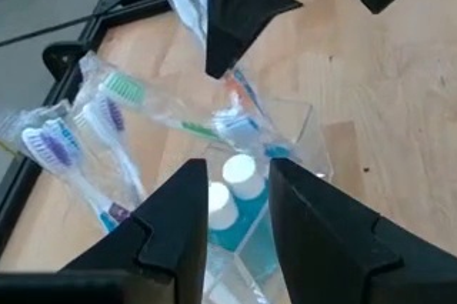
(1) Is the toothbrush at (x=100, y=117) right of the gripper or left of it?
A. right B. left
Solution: B.
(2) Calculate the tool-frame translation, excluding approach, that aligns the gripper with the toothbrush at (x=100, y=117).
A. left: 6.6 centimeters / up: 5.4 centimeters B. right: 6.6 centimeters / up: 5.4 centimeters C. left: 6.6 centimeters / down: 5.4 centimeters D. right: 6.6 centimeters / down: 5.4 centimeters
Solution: C.
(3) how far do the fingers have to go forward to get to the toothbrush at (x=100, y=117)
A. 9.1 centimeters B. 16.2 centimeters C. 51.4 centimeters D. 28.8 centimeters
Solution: B.
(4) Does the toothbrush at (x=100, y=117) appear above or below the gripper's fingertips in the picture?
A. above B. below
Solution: A.
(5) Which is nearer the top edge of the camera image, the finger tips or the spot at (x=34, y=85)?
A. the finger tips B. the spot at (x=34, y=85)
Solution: B.
